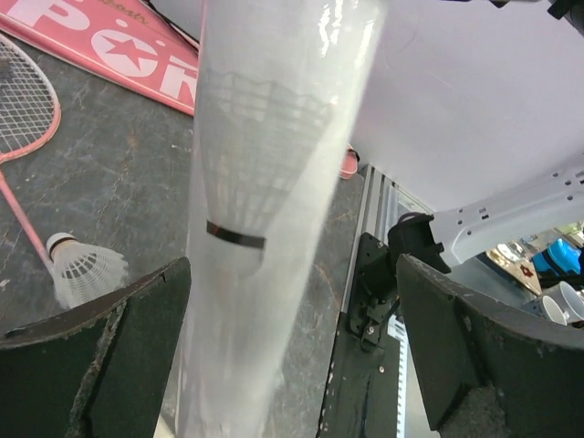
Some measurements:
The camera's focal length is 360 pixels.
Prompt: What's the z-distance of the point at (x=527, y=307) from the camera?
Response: 27.8 inches or so.

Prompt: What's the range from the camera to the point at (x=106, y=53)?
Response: Around 19.8 inches.

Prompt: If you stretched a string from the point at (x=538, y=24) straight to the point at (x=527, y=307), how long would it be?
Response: Best guess: 20.0 inches.

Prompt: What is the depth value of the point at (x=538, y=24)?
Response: That's 21.4 inches.

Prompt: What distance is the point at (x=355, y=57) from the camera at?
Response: Estimated at 4.6 inches.

